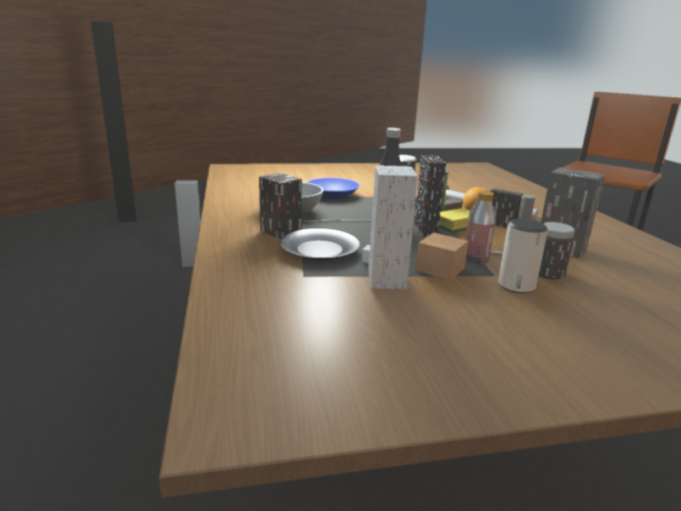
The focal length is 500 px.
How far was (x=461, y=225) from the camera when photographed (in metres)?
1.188

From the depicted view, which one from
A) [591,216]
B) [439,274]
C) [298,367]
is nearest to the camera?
[298,367]

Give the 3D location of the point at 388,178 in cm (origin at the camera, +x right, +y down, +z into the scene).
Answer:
(7.8, -12.6, 80.8)

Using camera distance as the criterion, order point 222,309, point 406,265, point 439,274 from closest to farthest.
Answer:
point 222,309, point 406,265, point 439,274

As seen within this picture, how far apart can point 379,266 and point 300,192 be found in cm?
32.1

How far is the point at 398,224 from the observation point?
83.8 centimetres

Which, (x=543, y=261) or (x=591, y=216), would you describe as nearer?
(x=543, y=261)

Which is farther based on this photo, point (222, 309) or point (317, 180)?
point (317, 180)

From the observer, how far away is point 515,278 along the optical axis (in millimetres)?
880

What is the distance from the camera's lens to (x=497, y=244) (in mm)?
1123

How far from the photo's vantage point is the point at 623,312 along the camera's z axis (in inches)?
32.89

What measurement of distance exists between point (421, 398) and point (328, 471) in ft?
0.492

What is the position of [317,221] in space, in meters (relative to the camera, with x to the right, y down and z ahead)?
(-0.055, -0.083, 1.218)

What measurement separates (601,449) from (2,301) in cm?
224.7

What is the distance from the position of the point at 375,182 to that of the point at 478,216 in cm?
25.1

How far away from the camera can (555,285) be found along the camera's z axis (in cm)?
92.7

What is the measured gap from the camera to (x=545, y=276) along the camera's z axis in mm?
950

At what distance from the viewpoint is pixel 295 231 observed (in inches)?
44.22

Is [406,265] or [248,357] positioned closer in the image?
[248,357]

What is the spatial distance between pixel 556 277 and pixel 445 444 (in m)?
0.525

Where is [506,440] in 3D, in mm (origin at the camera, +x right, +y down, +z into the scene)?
(189, 210, 562)

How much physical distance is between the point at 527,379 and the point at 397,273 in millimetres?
295

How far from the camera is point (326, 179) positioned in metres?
1.500
